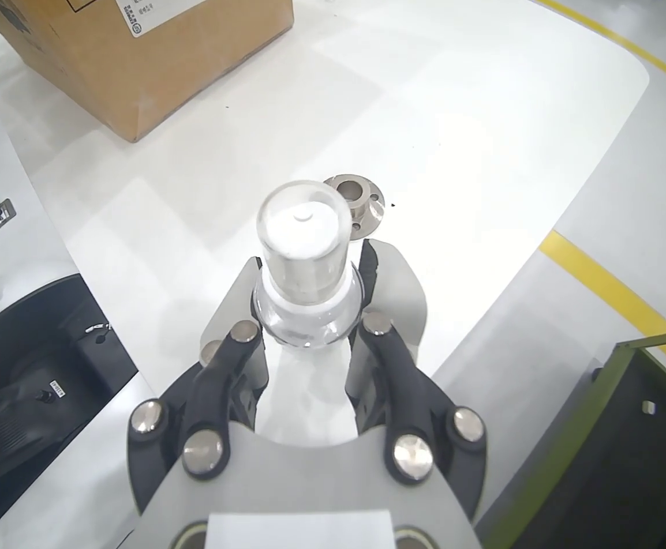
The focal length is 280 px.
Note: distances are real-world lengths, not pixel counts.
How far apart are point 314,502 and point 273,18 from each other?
38.9 cm

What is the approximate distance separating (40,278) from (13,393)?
0.234 meters

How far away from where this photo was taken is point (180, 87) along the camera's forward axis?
0.800 ft

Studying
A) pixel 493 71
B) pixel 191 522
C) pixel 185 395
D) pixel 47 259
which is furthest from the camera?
pixel 47 259

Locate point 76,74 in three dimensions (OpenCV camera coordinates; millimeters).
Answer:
(-193, -150, 176)

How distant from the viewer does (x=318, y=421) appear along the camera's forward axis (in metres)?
0.167

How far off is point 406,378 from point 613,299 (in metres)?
1.145

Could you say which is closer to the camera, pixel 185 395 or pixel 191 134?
pixel 185 395

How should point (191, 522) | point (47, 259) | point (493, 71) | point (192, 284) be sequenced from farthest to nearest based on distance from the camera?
point (47, 259)
point (493, 71)
point (192, 284)
point (191, 522)

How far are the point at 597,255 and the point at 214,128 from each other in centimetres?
116.9

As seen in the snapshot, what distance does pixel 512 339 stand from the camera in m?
0.799

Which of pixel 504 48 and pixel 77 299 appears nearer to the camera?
pixel 504 48

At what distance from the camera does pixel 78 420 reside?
0.483 meters

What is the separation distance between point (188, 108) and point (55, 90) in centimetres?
19.2

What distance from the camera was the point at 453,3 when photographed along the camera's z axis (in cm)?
31.6

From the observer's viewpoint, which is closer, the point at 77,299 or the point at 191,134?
the point at 191,134

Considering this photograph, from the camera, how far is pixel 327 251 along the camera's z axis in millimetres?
69

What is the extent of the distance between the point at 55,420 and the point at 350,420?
64.4 centimetres

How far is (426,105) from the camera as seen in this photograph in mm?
254

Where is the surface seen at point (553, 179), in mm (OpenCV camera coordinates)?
(182, -78, 228)

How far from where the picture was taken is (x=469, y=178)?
0.226 meters

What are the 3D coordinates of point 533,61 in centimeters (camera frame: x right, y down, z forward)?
(21.5, -22.6, 27.9)

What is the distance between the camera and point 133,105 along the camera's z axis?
220 mm
